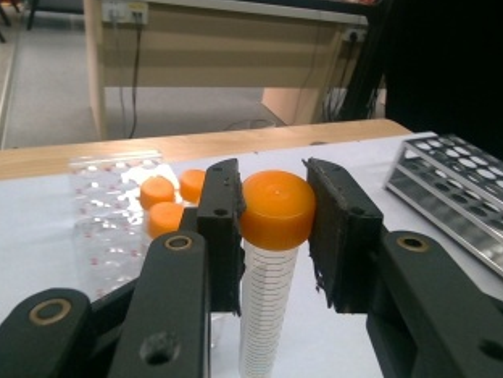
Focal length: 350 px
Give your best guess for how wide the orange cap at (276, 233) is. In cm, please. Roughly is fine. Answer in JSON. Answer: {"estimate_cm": 2}
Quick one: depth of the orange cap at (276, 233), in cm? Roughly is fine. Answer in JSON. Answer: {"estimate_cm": 10}
